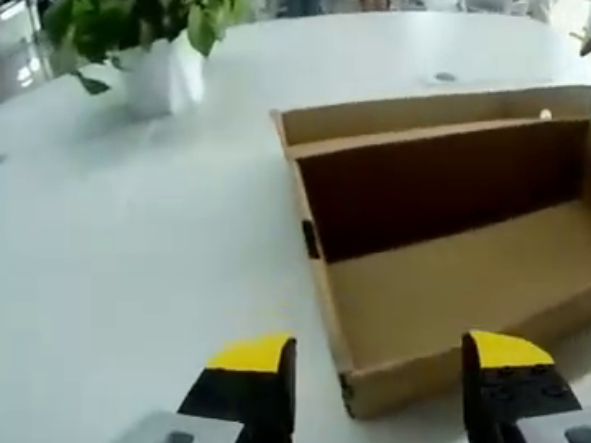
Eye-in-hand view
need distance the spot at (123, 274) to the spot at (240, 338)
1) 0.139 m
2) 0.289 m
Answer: 1) 0.139 m
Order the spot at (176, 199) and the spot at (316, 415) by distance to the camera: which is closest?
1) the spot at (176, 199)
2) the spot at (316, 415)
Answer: 2) the spot at (316, 415)
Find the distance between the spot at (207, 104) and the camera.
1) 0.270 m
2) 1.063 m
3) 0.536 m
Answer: 3) 0.536 m
